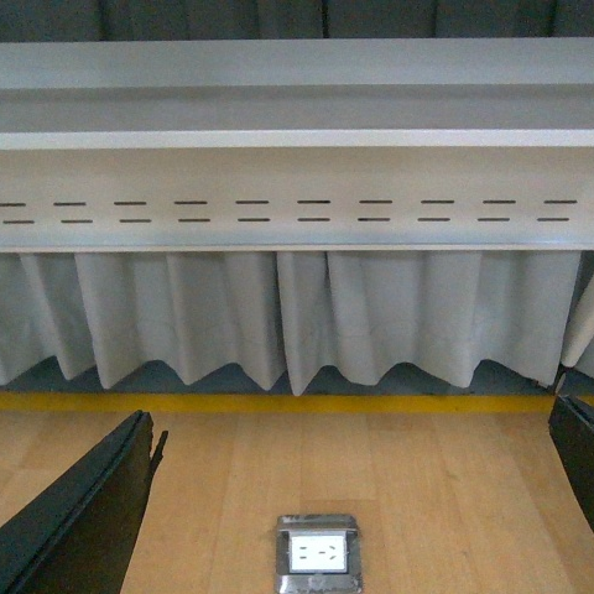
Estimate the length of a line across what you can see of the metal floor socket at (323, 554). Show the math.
Physical span ≈ 11.1 cm
Edges: (276, 554), (359, 554)
Apparent span = 359 - 276 = 83 px
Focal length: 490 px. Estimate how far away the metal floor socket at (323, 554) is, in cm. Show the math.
Distance from the camera = focal length * physical span / apparent span = 490 * 11.1 / 83 = 65.5 cm
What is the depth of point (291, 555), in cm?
65.2
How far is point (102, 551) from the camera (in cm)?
7.8
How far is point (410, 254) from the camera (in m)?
0.813
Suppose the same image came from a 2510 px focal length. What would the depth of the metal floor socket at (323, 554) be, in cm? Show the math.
Distance from the camera = focal length * physical span / apparent span = 2510 * 11.1 / 83 = 335.7 cm
